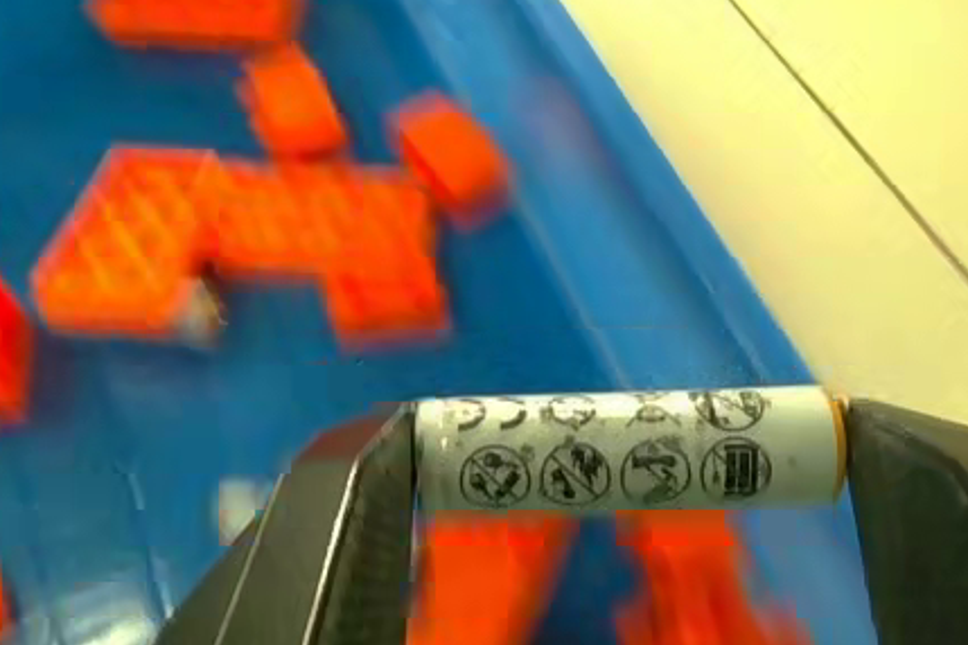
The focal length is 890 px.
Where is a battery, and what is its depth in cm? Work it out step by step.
Pixel: (628, 447)
Edge pixels: (418, 459), (842, 444)
Size in the image = √((842 - 418)² + (459 - 444)²) = 424 px
Real size ≈ 4.6 cm
Depth = focal length × real size / size in the image = 890 × 4.6 / 424 = 9.7 cm
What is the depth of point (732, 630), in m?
0.182
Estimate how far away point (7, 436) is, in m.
0.221
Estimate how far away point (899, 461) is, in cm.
8.4
